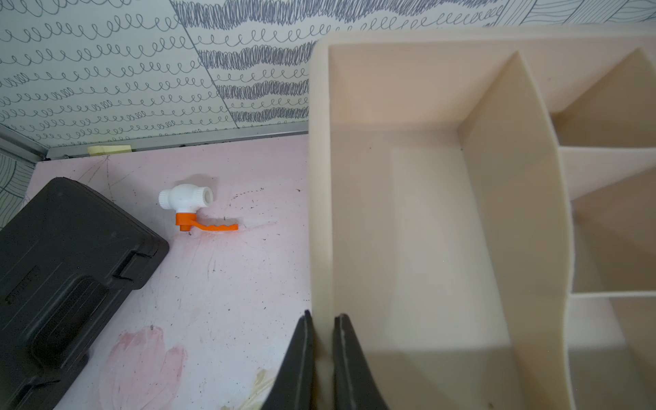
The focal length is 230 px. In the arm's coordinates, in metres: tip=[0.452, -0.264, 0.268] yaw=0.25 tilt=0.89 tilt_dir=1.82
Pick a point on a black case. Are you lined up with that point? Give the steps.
Black case: pixel (78, 252)
Where the gripper would land if lowered straight down: (323, 316)
Error right in the image ≈ -0.312 m
Error up in the image ≈ 0.070 m
Image right, in the arm's axes = (cos(yaw), sin(yaw)) = (cos(0.25), sin(0.25)) = (0.969, 0.247)
Image up, in the arm's axes = (-sin(yaw), cos(yaw)) = (-0.247, 0.969)
Move = error right × image right + error up × image up = -0.312 × (0.969, 0.247) + 0.070 × (-0.247, 0.969) = (-0.320, -0.009) m
Goal = tip + move = (0.452, -0.264) + (-0.320, -0.009) = (0.132, -0.273) m
Length of the move = √((-0.320)² + (-0.009)²) = 0.320 m
Lined up (within 0.02 m)? 0.320 ≥ 0.02, so no
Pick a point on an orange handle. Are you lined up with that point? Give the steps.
Orange handle: pixel (185, 219)
Where the gripper would land if lowered straight down: (323, 316)
Error right in the image ≈ -0.207 m
Error up in the image ≈ 0.124 m
Image right, in the arm's axes = (cos(yaw), sin(yaw)) = (cos(0.25), sin(0.25)) = (0.969, 0.247)
Image up, in the arm's axes = (-sin(yaw), cos(yaw)) = (-0.247, 0.969)
Move = error right × image right + error up × image up = -0.207 × (0.969, 0.247) + 0.124 × (-0.247, 0.969) = (-0.231, 0.069) m
Goal = tip + move = (0.452, -0.264) + (-0.231, 0.069) = (0.221, -0.195) m
Length of the move = √((-0.231)² + 0.069²) = 0.241 m
Lined up (within 0.02 m)? 0.241 ≥ 0.02, so no
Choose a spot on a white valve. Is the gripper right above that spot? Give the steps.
White valve: pixel (188, 197)
Where the gripper would land if lowered straight down: (323, 316)
Error right in the image ≈ -0.202 m
Error up in the image ≈ 0.153 m
Image right, in the arm's axes = (cos(yaw), sin(yaw)) = (cos(0.25), sin(0.25)) = (0.969, 0.247)
Image up, in the arm's axes = (-sin(yaw), cos(yaw)) = (-0.247, 0.969)
Move = error right × image right + error up × image up = -0.202 × (0.969, 0.247) + 0.153 × (-0.247, 0.969) = (-0.234, 0.098) m
Goal = tip + move = (0.452, -0.264) + (-0.234, 0.098) = (0.218, -0.166) m
Length of the move = √((-0.234)² + 0.098²) = 0.254 m
Lined up (within 0.02 m)? 0.254 ≥ 0.02, so no
